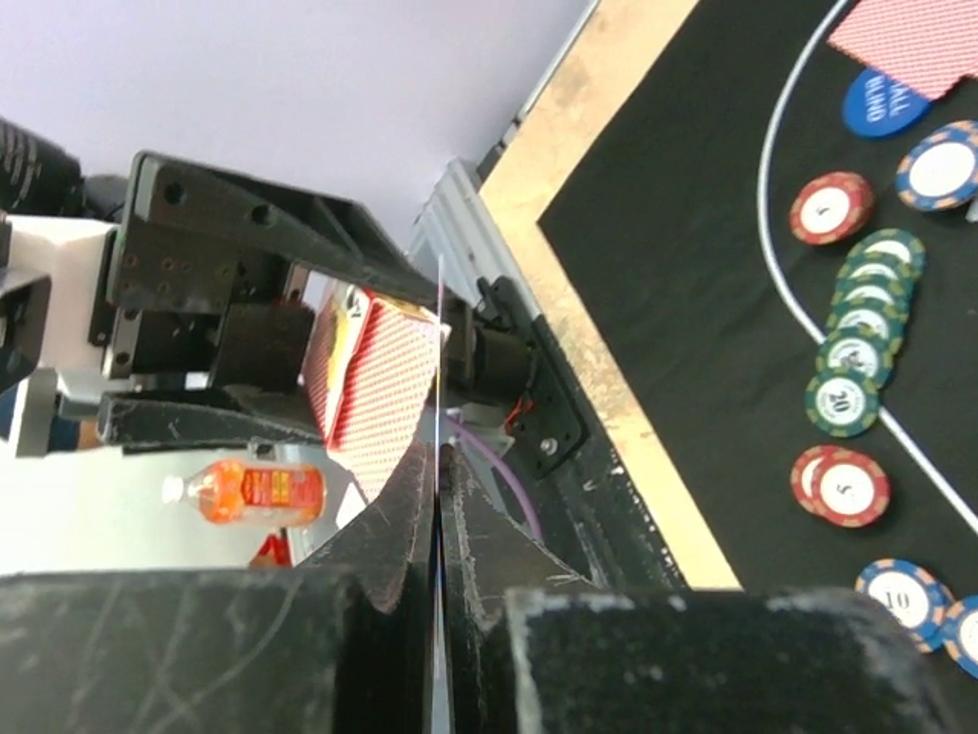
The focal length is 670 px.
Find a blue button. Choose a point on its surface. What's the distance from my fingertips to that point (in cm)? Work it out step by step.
Where the fingertips would meet: pixel (436, 494), depth ≈ 14.8 cm
Blue button: pixel (884, 106), depth ≈ 37.6 cm
Ahead = object depth − fingertip depth = 37.6 − 14.8 = 22.8 cm
Right of the fingertips ≈ 25.4 cm
Down from the fingertips ≈ -18.1 cm
Distance = √(ahead² + right² + down²) = √(22.8² + 25.4² + (-18.1)²) = 38.6 cm
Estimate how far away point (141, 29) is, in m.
0.588
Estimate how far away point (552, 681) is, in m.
0.031
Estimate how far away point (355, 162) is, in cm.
74.3
